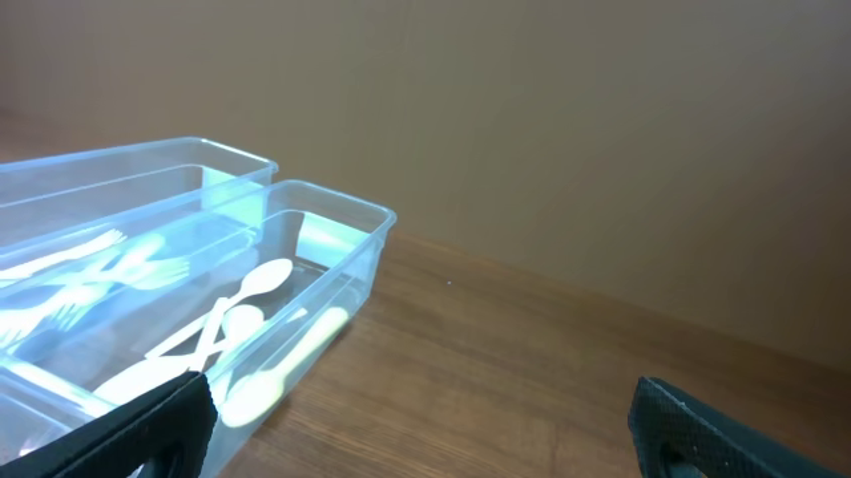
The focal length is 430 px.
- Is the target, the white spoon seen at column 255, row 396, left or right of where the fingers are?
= left
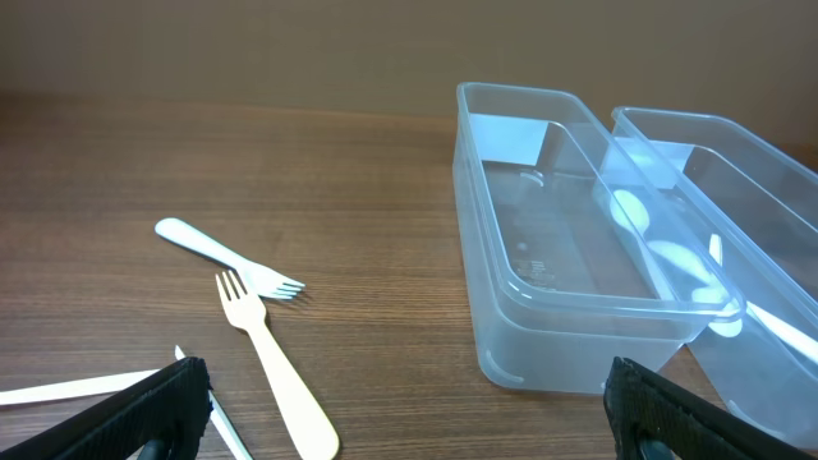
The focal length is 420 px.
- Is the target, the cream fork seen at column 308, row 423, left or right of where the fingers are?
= left
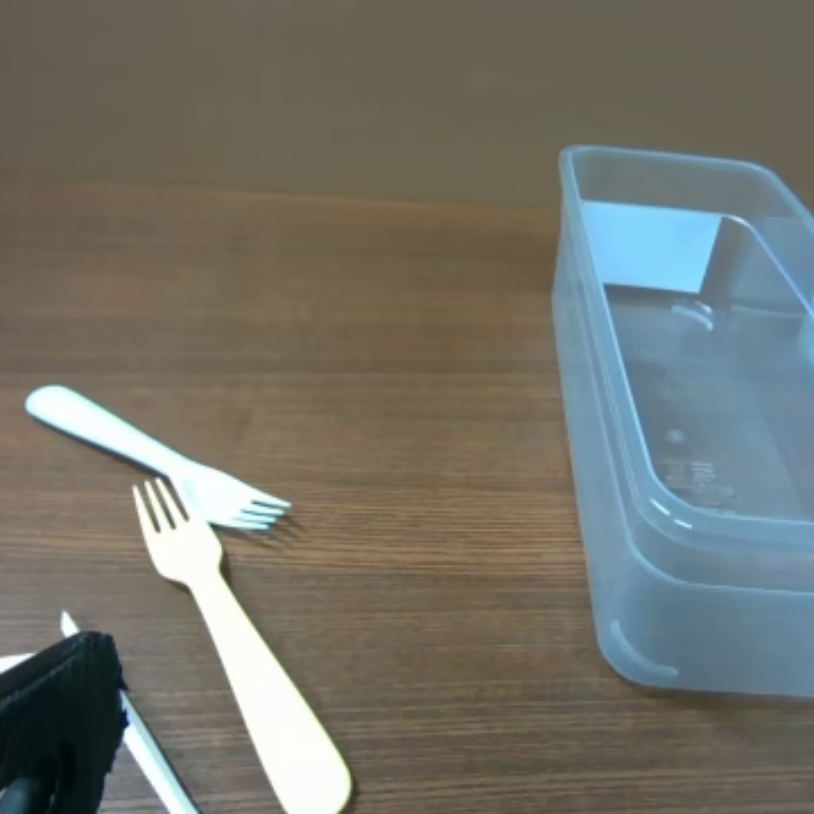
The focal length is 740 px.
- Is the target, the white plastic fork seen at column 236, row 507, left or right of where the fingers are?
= left
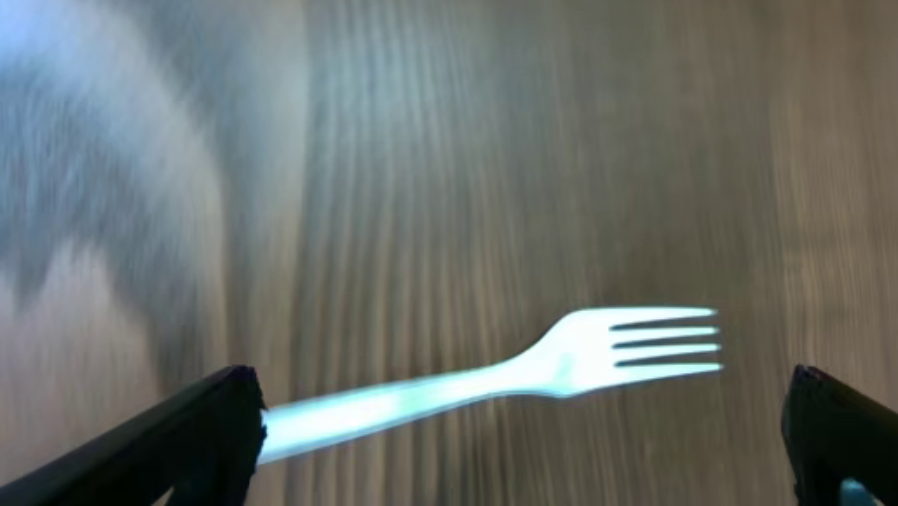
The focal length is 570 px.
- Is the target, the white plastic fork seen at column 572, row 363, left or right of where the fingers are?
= right
